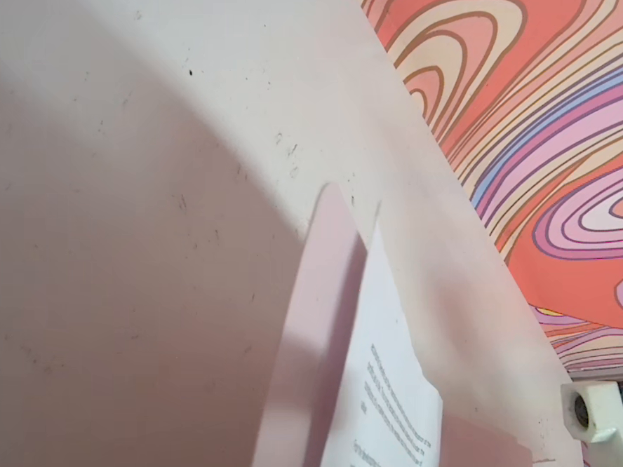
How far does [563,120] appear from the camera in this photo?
473 mm

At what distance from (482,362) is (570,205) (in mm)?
246

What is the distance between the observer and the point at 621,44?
408 mm

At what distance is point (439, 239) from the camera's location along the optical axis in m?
0.409

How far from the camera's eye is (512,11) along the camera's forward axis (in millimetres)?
400

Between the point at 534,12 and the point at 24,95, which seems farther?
the point at 534,12

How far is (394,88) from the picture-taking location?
394 mm

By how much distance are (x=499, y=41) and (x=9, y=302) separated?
42.2cm

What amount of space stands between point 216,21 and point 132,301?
0.131 meters

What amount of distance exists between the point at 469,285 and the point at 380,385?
0.318m

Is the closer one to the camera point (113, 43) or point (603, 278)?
point (113, 43)

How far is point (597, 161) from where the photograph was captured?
50.3 centimetres

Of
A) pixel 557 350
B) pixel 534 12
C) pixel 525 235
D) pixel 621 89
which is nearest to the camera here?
pixel 534 12

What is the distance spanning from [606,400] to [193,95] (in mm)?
262

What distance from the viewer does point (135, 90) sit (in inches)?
6.99

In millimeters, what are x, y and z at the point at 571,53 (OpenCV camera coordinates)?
(234, -150, 420)

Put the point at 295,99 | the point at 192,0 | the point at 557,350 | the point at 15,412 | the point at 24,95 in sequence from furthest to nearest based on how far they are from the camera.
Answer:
the point at 557,350, the point at 295,99, the point at 192,0, the point at 24,95, the point at 15,412

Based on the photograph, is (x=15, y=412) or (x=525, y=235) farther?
(x=525, y=235)

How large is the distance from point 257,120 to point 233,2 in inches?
2.19

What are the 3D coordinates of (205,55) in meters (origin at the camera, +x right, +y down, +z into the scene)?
(-0.045, -0.071, 0.213)

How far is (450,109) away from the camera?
0.479m

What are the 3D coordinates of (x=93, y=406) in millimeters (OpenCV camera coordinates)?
(-62, 47, 137)

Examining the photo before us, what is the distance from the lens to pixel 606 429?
24.6 cm
